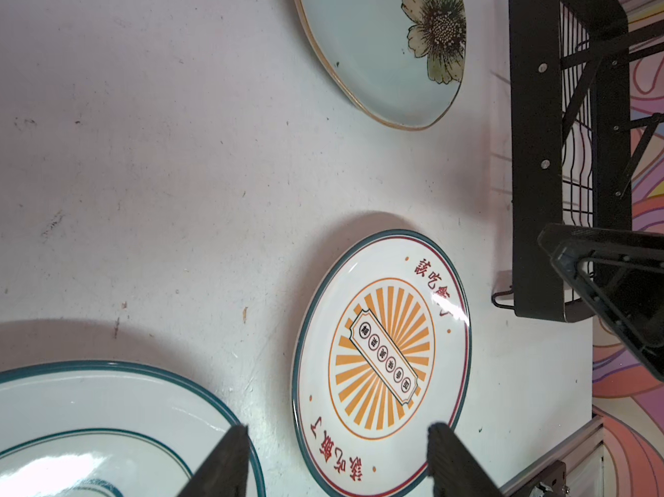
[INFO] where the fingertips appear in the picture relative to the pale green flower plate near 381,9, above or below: below
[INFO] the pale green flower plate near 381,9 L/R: right
